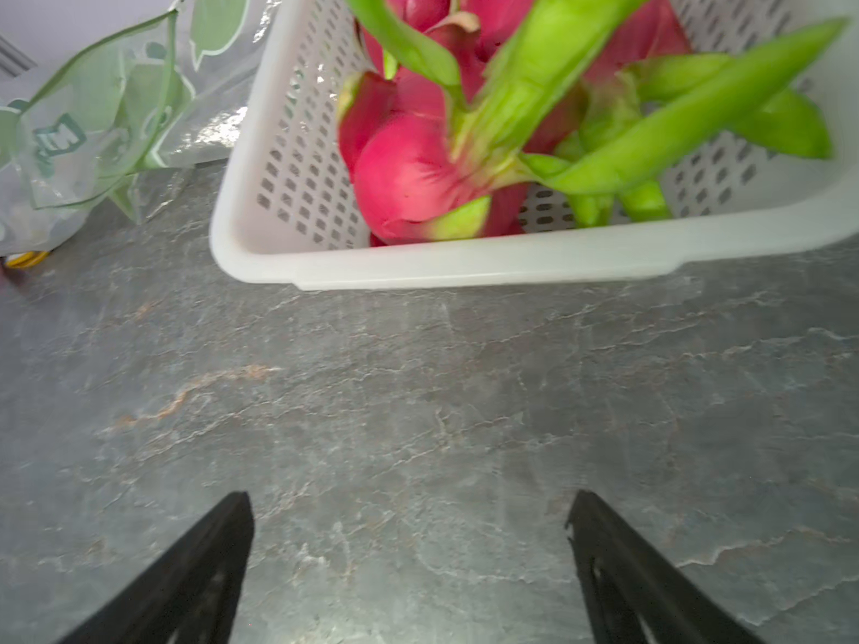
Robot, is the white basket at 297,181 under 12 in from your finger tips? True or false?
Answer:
true
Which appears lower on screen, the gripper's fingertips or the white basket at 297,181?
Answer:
the gripper's fingertips
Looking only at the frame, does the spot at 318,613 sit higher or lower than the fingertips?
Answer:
lower
